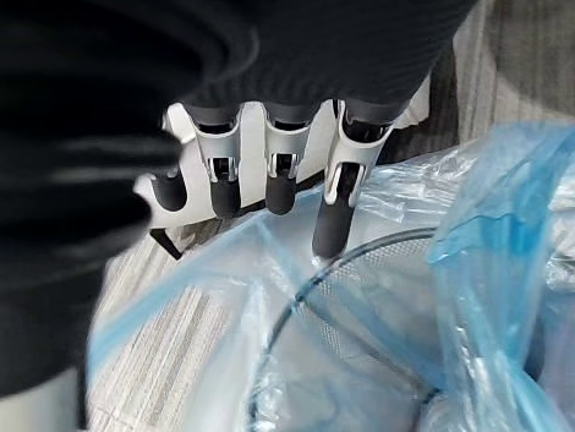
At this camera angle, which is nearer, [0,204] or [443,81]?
[0,204]

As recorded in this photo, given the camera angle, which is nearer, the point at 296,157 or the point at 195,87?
the point at 195,87

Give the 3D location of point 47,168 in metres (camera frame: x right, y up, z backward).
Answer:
(-0.031, 0.006, -0.046)

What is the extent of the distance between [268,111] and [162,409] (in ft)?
2.282

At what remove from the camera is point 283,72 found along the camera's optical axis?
77 millimetres

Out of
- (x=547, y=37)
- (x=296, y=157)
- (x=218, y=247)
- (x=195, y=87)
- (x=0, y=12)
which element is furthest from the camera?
(x=547, y=37)

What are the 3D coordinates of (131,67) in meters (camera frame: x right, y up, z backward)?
(-0.021, 0.020, -0.049)

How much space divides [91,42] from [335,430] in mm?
290

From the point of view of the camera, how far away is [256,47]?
6.5 centimetres

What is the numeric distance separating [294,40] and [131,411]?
32.31 inches

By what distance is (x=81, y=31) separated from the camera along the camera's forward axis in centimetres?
4.4

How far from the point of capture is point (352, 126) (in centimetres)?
11.7

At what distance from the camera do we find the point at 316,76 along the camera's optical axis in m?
0.079

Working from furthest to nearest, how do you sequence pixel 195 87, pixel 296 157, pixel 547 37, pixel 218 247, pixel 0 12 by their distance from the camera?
pixel 547 37 > pixel 218 247 > pixel 296 157 > pixel 195 87 > pixel 0 12

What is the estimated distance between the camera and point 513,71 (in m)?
0.625

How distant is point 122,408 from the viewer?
0.719m

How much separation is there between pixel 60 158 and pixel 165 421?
0.720 meters

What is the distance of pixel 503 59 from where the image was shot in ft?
2.125

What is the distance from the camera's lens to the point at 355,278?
10.99 inches

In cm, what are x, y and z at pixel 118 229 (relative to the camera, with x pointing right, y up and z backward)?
(-2.6, -0.2, -5.5)

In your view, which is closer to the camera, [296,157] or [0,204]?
[0,204]

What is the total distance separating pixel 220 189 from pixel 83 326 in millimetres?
110

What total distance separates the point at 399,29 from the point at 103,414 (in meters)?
0.917
